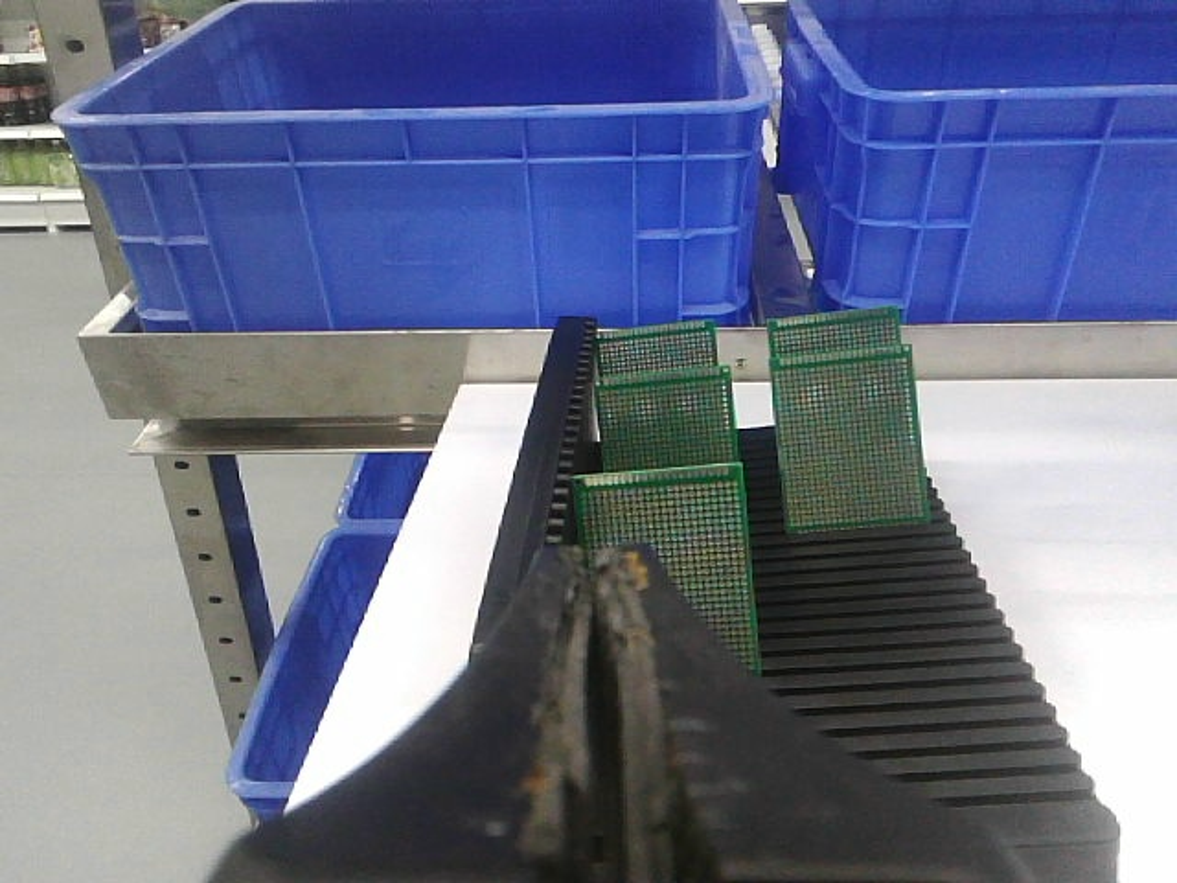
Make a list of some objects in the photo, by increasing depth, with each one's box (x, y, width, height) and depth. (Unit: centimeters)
- black slotted rack: [741, 429, 377, 454]; 32.1 cm
- blue plastic bin: [778, 0, 399, 322]; 52.3 cm
- blue plastic bin: [55, 0, 716, 331]; 53.5 cm
- metal shelf rack: [79, 292, 1098, 448]; 62.4 cm
- blue plastic bin: [228, 522, 171, 298]; 93.3 cm

